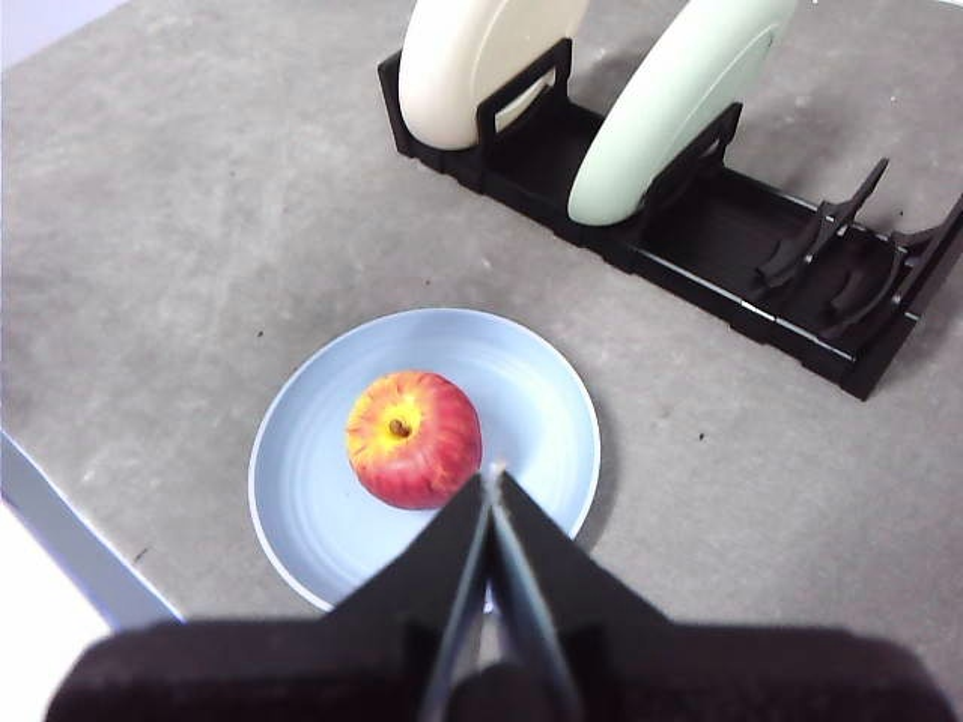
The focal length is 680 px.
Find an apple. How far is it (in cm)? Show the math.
Location: (413, 432)
Edges: (413, 370), (413, 509)
Size in pixels = 509 − 370 = 139 px
True size ≈ 7.3 cm
Distance = focal length × true size ÷ size in pixels = 680 × 7.3 ÷ 139 = 35.7 cm
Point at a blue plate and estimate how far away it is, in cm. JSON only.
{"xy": [328, 534], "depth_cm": 38.0}
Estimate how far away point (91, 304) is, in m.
0.497
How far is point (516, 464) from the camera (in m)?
0.398
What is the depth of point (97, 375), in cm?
46.1
